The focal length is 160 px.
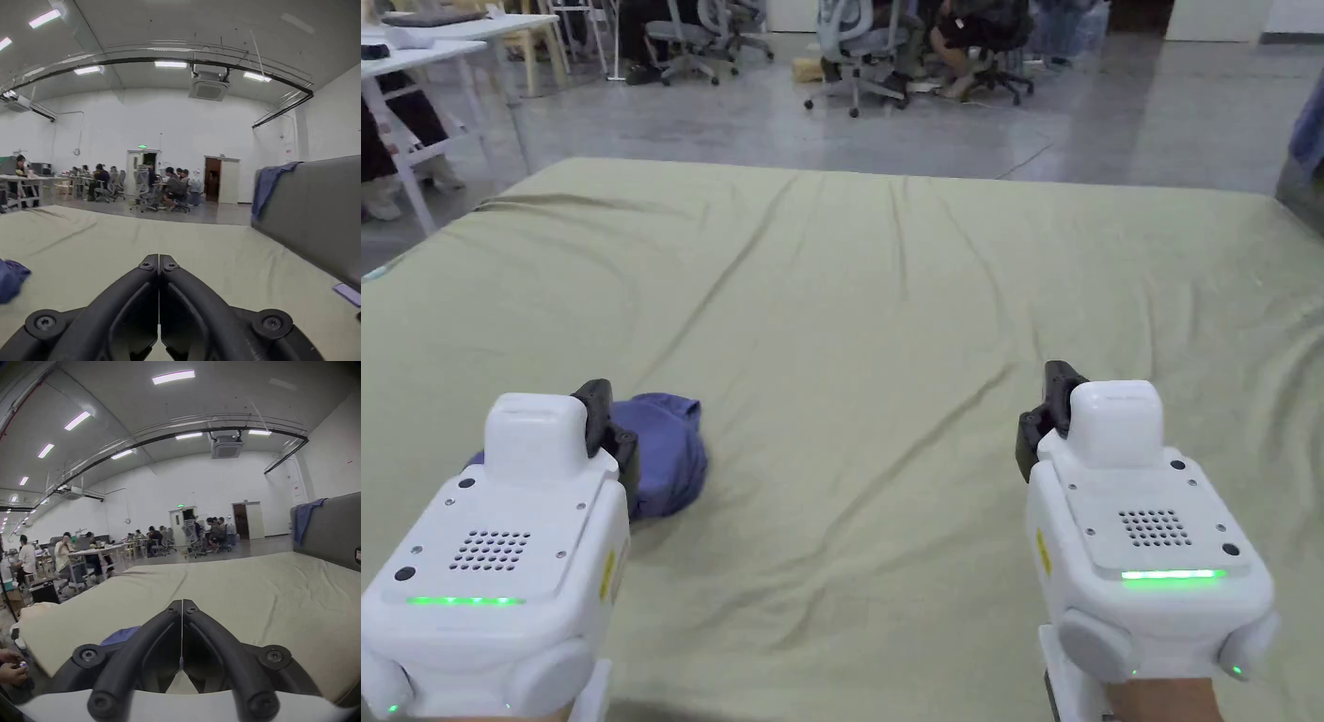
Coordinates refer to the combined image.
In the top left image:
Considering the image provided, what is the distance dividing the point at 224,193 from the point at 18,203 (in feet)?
23.899

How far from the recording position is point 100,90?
701.3cm

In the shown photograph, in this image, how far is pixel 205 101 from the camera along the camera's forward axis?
24.059ft

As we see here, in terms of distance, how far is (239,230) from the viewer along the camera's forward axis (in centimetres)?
124.7

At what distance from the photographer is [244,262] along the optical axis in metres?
0.666

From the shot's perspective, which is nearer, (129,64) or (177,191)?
(177,191)

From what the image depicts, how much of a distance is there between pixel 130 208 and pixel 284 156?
7565 millimetres

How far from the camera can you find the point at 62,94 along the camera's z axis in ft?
22.069

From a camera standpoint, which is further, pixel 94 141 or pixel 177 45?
pixel 94 141

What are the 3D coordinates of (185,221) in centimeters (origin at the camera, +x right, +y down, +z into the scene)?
(10.5, 91.6, 362.3)

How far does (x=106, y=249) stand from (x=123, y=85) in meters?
8.241

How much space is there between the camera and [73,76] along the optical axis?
531.0cm

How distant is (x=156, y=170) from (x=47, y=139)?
643.8 centimetres

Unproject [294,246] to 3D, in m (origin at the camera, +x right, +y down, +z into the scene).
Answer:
(0.657, 0.363, 0.744)

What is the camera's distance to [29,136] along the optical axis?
6.723m

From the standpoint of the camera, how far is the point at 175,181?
4388 mm

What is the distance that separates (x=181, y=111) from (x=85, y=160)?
5.153m

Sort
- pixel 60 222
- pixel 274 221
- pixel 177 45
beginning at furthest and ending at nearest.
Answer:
pixel 177 45, pixel 274 221, pixel 60 222

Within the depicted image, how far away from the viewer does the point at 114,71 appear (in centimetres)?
561.3

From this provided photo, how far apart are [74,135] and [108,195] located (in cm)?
468.1

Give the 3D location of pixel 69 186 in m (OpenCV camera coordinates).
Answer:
(-3.497, 0.167, 4.420)

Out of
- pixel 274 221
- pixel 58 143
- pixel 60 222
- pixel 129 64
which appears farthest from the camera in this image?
pixel 58 143

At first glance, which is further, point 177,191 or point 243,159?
point 243,159
